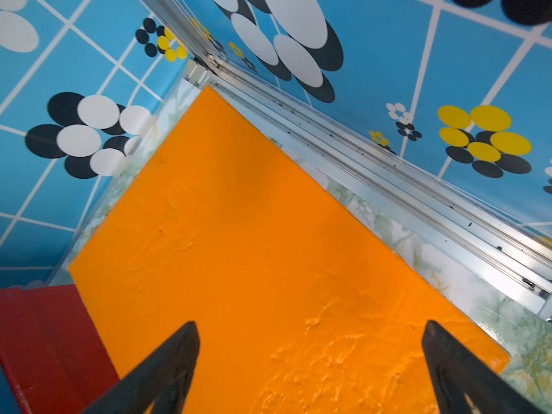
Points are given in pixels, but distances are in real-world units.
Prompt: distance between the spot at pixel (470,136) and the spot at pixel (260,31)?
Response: Approximately 26.3 centimetres.

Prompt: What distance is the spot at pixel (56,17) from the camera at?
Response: Approximately 35.1 centimetres.

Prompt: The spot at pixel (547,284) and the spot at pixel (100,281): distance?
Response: 47.2 centimetres or so.

